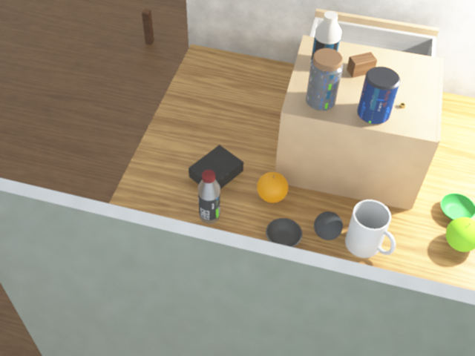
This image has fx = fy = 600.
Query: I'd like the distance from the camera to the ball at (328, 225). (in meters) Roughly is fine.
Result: 1.4 m
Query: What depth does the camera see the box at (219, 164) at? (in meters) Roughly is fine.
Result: 1.5 m
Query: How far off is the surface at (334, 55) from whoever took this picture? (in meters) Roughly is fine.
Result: 1.3 m
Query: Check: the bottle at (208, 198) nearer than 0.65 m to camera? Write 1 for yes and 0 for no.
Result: 0
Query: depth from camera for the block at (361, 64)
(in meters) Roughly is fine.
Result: 1.4 m
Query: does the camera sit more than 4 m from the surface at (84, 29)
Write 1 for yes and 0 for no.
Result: 0
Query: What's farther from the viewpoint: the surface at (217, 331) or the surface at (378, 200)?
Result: The surface at (378, 200)
